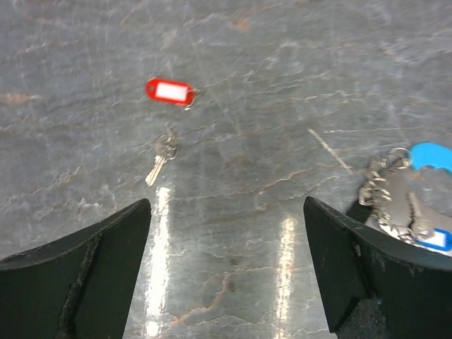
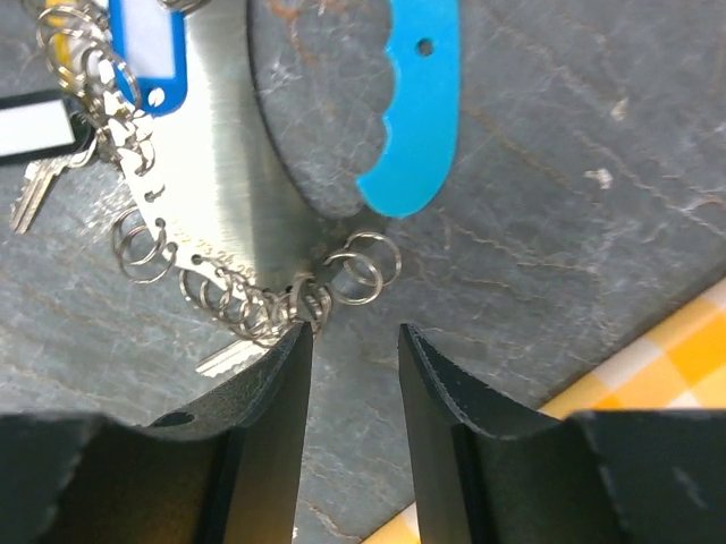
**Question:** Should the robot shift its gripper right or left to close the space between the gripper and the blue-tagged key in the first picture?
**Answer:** right

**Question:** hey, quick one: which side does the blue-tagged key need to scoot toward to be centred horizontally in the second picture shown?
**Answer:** right

